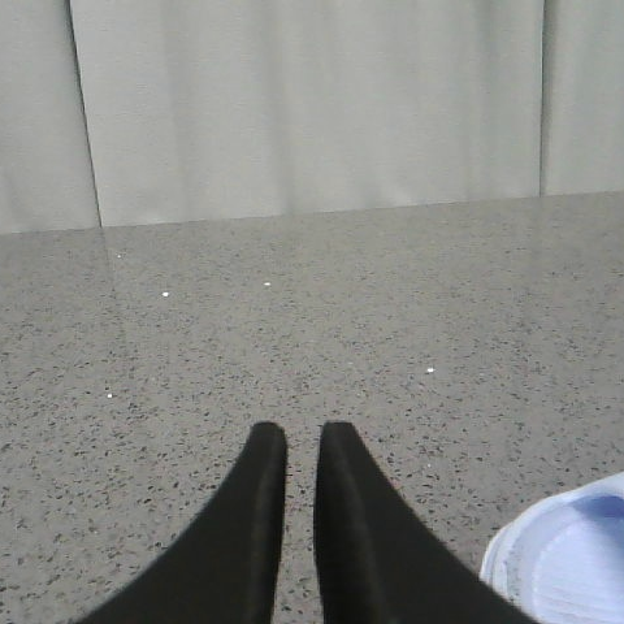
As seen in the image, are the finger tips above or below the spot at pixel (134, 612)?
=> Above.
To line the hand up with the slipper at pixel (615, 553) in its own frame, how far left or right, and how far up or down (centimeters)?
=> Right 9.4 centimeters / down 7.0 centimeters.
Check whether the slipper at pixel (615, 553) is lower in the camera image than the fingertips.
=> Yes.
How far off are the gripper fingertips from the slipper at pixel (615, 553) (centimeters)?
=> About 12.9 centimeters.
